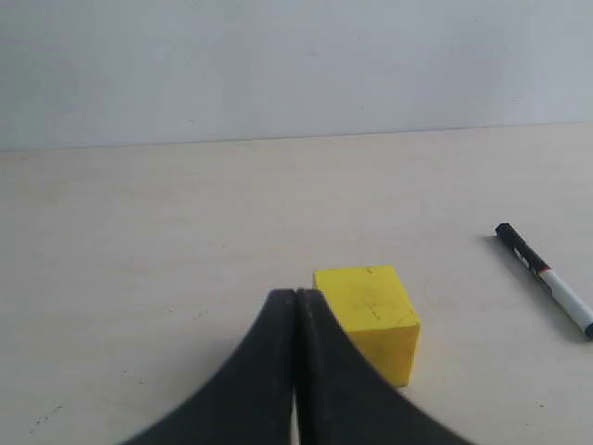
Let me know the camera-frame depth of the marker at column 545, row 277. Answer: Looks like 40.2 cm.
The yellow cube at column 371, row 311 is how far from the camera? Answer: About 29.9 cm.
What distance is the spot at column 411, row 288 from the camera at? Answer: Around 40.0 cm.
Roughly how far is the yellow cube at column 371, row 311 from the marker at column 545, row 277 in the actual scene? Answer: Roughly 19.8 cm in a straight line.
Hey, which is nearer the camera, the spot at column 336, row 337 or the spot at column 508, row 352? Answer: It looks like the spot at column 336, row 337 is nearer.
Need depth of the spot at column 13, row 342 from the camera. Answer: Roughly 35.3 cm from the viewpoint.
